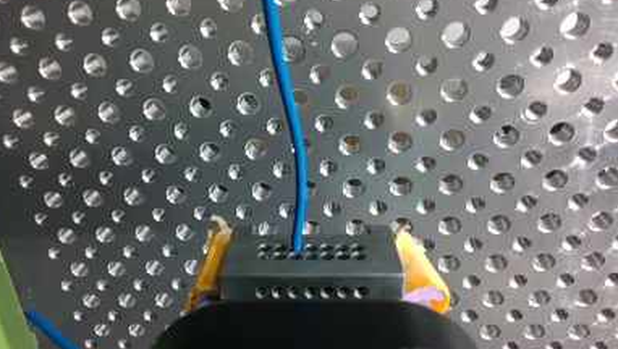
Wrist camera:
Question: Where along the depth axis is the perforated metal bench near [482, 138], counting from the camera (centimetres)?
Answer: 19.3 centimetres

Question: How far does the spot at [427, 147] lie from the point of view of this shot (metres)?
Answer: 0.197 metres

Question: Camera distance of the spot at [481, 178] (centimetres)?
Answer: 20.1 centimetres

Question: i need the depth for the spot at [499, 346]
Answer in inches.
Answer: 9.4 inches

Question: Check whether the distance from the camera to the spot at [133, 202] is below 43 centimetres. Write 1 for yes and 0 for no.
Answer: 1

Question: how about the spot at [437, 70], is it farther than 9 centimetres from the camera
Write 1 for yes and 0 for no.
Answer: 1

